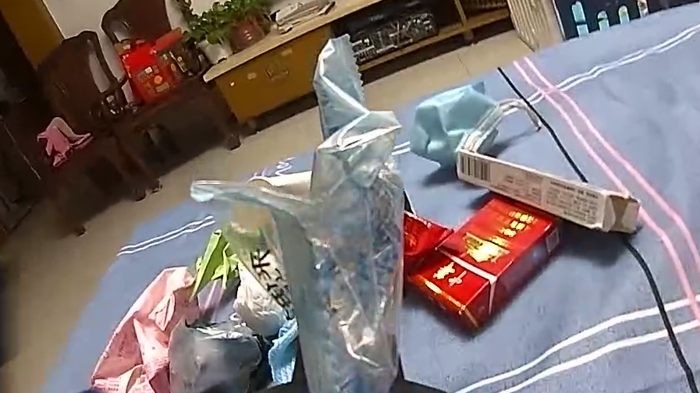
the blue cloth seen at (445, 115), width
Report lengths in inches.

1.8in.

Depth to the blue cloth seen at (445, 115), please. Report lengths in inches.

14.9in.

